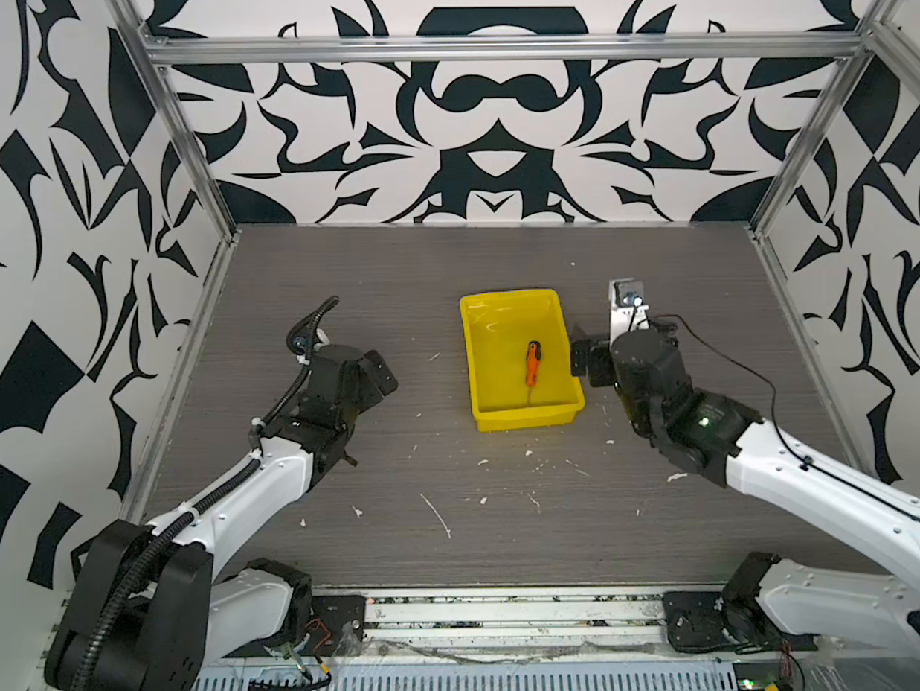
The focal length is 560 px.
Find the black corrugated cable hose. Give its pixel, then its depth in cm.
(252, 454), 57.9 cm
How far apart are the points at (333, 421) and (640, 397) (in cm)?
35.8
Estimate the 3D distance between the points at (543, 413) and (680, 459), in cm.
32.4
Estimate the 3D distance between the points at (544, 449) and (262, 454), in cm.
48.6
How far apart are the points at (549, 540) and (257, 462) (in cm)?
46.8
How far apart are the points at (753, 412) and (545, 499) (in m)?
0.396
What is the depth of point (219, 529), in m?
0.474
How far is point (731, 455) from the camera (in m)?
0.539
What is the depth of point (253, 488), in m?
0.533
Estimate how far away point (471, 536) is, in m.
0.832
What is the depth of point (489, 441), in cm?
92.4
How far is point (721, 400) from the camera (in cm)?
58.9
